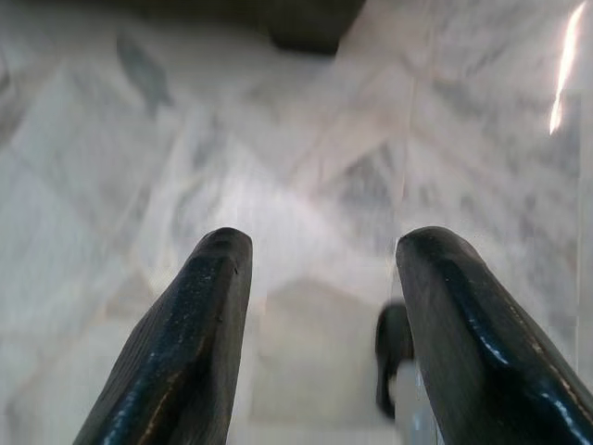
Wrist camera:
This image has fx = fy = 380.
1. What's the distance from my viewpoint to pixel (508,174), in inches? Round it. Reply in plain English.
From the viewpoint of this photo, pixel (508,174) is 28 in away.
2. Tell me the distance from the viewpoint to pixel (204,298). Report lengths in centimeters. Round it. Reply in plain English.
The distance between the lens and pixel (204,298) is 7 cm.
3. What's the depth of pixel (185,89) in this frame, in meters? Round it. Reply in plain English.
From the lens, pixel (185,89) is about 0.84 m away.
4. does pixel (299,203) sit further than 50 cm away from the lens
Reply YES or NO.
YES.
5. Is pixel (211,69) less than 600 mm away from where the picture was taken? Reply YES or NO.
NO.
